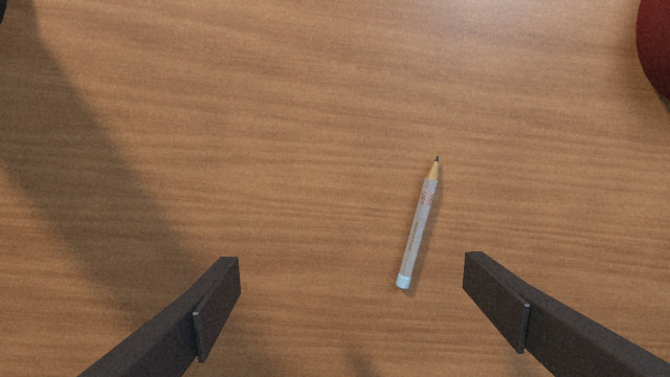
Is the gripper lined up with the pencil to within 3cm? (Y/N)
Answer:
N
In this image, how far are the gripper's fingertips from the spot at [381, 37]? (Unit: cm) Roughly is fine. Just the number.
Answer:
13
which closer to fingertip, the spot at [380, 98] or the spot at [229, 10]
Answer:
spot at [380, 98]
How much reach is still needed along the approach axis to get level with the pencil? (Unit: cm) Roughly is fine. Just the number.
Answer:
6
